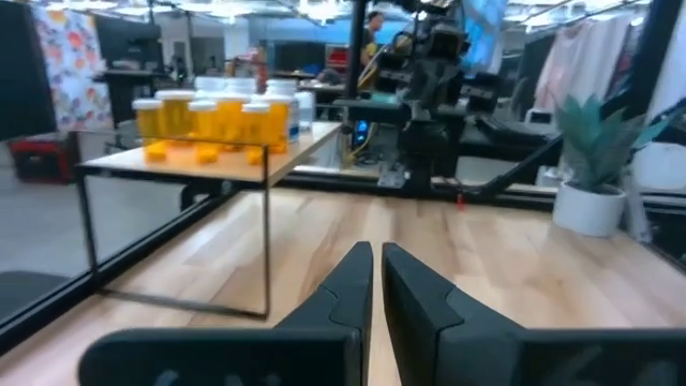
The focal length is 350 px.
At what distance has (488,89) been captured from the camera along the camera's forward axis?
517 mm

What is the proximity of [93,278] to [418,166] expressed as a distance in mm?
557

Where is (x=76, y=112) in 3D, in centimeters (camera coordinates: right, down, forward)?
(-260.0, -81.2, 331.1)

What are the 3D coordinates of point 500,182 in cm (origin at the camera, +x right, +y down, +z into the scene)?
(30.4, -2.7, 68.4)

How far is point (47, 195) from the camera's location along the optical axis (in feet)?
8.90

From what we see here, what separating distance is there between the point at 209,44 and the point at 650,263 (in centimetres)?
414.8

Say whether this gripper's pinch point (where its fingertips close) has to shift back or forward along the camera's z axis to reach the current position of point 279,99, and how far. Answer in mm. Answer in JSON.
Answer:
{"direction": "forward", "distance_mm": 305}

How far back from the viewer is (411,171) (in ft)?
2.35

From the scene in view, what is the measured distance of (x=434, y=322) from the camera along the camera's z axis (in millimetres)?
60

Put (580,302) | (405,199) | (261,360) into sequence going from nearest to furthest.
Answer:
(261,360), (580,302), (405,199)

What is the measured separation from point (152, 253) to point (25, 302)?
13.6 cm

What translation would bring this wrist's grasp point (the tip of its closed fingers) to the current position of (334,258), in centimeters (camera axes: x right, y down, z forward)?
(-2.5, 6.7, 37.0)

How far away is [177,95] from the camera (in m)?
0.41

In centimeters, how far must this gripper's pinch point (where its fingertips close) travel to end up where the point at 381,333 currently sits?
27.1

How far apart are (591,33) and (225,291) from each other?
14.050ft

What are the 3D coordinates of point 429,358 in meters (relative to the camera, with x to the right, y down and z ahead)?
(0.015, 0.029, 0.062)

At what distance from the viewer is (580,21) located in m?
3.45

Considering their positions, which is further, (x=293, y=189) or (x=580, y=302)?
(x=293, y=189)

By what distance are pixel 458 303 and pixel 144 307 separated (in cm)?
39.8

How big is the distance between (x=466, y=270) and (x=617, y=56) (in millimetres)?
3925

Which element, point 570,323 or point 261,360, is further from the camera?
point 570,323

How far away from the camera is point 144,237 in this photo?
472 mm

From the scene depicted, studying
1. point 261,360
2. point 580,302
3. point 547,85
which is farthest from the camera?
point 547,85

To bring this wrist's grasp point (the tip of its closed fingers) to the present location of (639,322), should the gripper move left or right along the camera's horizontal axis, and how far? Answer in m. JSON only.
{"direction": "right", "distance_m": 0.314}

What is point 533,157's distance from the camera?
2.169ft

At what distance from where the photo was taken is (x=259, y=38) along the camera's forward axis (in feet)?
13.10

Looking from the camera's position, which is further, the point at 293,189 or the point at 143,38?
the point at 143,38
